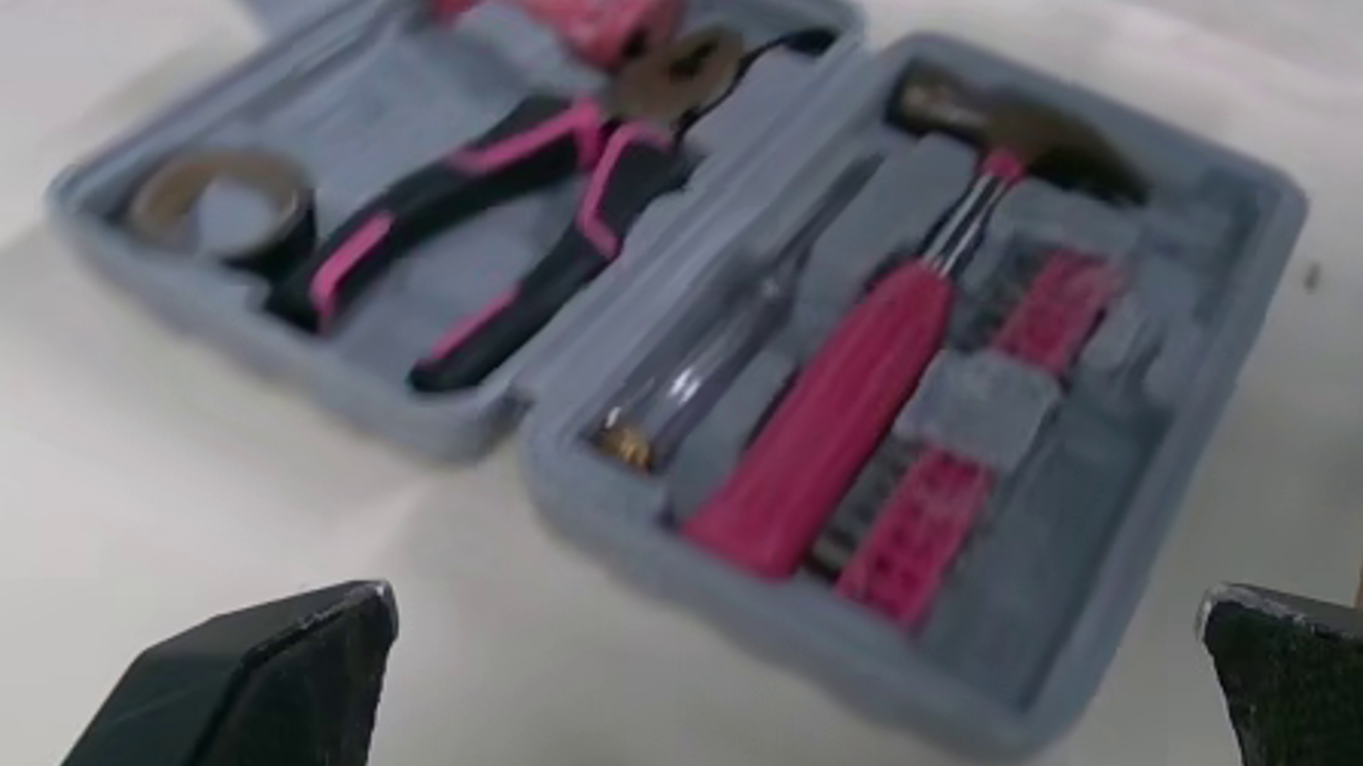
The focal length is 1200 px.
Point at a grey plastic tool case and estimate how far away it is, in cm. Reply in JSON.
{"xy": [360, 86], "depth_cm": 30.9}
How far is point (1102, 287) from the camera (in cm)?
28.3
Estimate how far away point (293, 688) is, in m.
0.079
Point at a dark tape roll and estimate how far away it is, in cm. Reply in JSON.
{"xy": [165, 202], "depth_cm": 27.4}
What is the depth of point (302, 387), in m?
0.251
